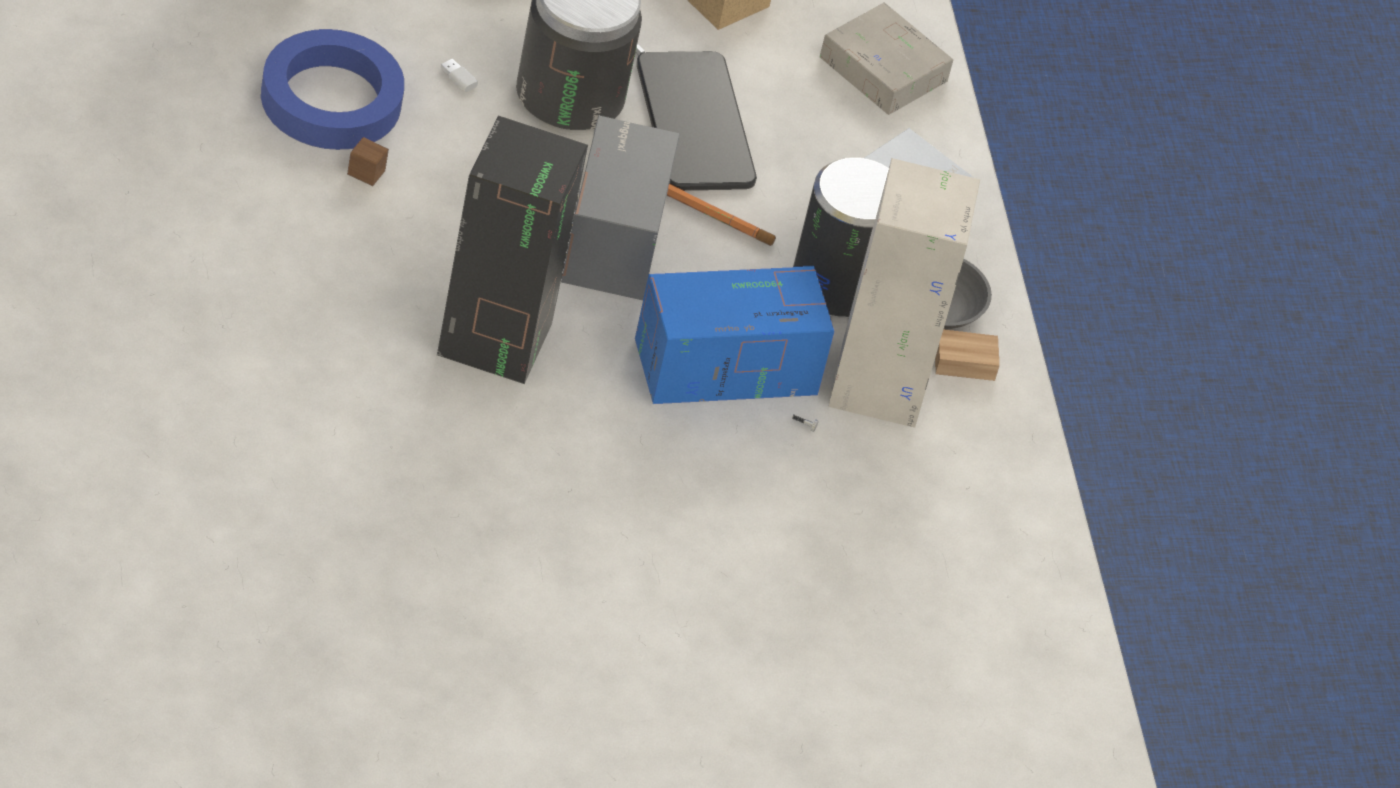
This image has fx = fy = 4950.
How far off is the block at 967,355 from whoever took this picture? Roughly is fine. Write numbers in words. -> three hundred eighty-three centimetres
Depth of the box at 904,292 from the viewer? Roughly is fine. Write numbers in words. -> three hundred sixty-nine centimetres
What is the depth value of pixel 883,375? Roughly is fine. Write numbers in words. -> three hundred seventy-six centimetres
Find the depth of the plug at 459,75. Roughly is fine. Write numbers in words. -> three hundred ninety-six centimetres
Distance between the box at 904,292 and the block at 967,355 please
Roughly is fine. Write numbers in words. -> sixteen centimetres
